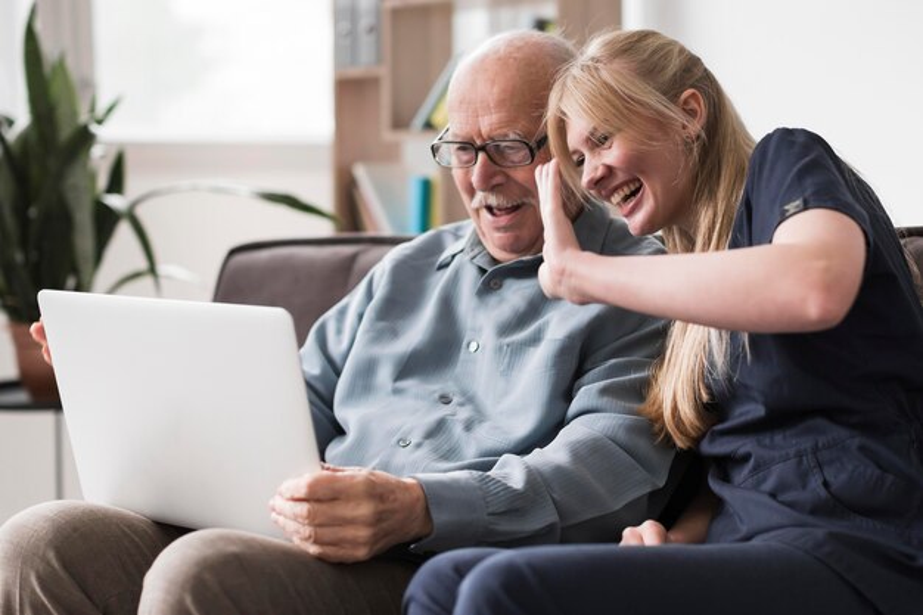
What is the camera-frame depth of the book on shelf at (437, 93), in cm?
349.0
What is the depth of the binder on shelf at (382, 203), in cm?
377.0
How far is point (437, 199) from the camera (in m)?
3.531
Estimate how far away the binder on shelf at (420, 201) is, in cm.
352.9
